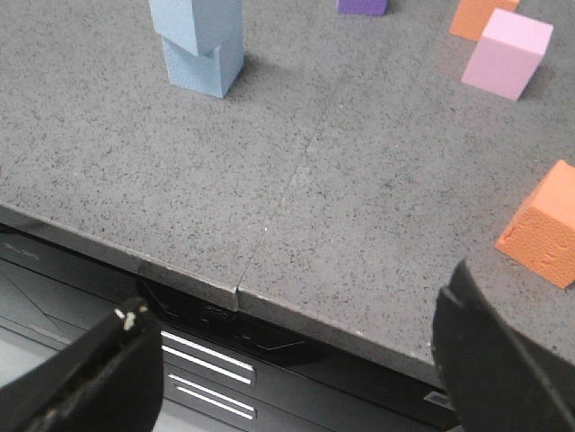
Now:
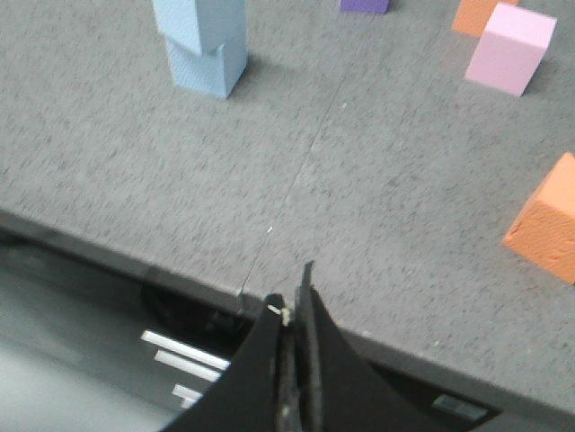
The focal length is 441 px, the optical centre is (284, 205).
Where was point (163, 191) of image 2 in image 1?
[159, 189]
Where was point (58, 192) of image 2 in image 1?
[53, 189]
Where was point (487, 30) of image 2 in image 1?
[484, 34]
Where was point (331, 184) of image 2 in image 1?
[326, 185]
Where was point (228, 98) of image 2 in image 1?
[224, 98]
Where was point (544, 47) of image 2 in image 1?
[541, 53]
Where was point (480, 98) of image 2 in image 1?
[475, 102]
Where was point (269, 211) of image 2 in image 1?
[265, 212]
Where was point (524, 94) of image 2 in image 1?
[520, 99]
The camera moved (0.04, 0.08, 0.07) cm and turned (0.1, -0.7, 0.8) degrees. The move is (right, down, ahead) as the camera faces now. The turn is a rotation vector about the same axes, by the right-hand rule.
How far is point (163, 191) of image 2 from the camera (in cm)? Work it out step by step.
Match in image 1: (159, 189)
Lens distortion: small
Corrected for the turn = (159, 189) rotated by (-0.1, 0.7, -0.8) degrees = (165, 192)
Shift in x = 165 - 163 = 2 px, too small to triangulate
Estimated depth ~ 38.5 cm
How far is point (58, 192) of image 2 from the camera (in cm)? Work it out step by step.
Match in image 1: (53, 189)
Lens distortion: small
Corrected for the turn = (53, 189) rotated by (-0.1, 0.7, -0.8) degrees = (60, 193)
Shift in x = 60 - 58 = 2 px, too small to triangulate
Estimated depth ~ 38.2 cm
